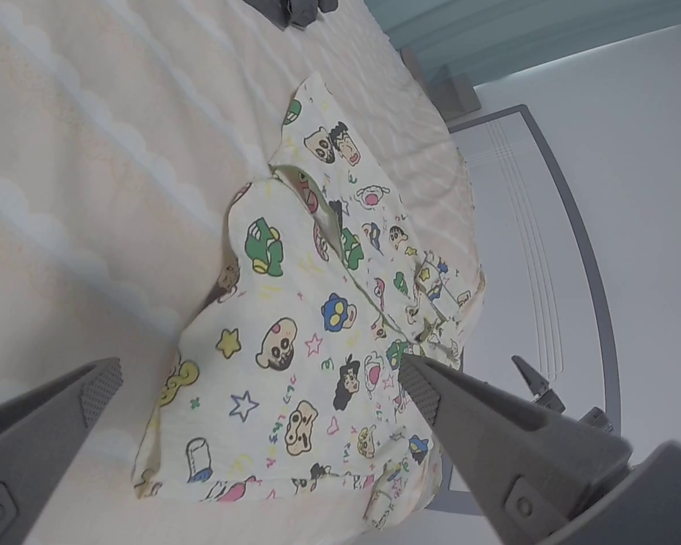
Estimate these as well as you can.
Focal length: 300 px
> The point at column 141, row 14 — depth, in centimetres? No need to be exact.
approx. 13 cm
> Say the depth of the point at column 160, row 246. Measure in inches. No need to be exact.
approx. 6 in
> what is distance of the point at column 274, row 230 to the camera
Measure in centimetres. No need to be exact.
approx. 24 cm
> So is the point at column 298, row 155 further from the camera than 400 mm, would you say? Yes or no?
no
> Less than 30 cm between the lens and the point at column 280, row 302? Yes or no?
yes
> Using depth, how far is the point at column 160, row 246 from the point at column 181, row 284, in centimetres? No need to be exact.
approx. 3 cm
